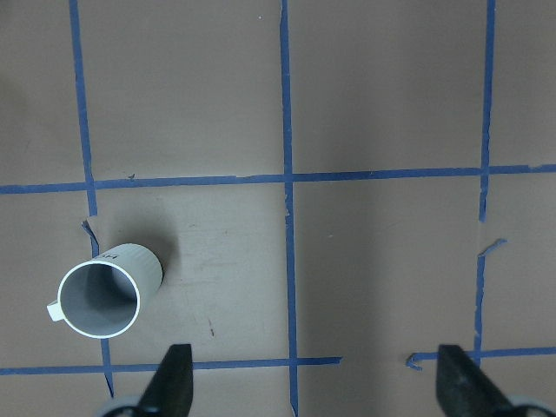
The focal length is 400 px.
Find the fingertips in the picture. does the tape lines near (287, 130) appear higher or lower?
higher
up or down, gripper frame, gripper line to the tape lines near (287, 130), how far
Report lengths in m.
up: 0.115
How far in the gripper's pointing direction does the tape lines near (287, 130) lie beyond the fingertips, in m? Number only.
0.331
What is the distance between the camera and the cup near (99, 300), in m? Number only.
0.468
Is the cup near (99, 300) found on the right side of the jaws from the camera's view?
no
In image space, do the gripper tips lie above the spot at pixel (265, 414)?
yes
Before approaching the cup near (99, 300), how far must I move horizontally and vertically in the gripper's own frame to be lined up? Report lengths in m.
left: 0.225, down: 0.081
